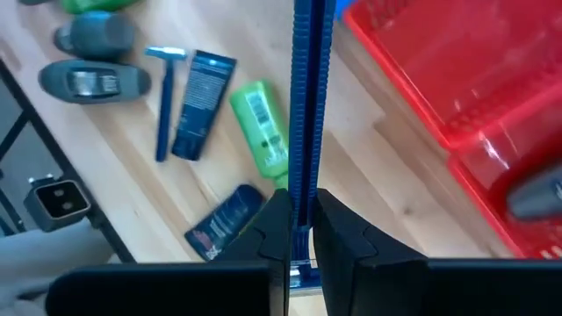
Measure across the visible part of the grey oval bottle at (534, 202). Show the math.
Actual size ≈ 2.9 cm
Edges: (534, 176), (534, 219)
Size in pixels = 219 - 176 = 43 px
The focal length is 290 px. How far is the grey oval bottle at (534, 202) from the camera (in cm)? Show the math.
Depth = focal length · actual size / size in pixels = 290 · 2.9 / 43 = 19.6 cm
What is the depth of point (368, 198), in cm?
24.2
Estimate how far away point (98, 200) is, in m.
0.34
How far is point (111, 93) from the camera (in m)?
0.28
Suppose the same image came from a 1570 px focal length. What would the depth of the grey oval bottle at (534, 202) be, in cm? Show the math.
Depth = focal length · actual size / size in pixels = 1570 · 2.9 / 43 = 105.9 cm
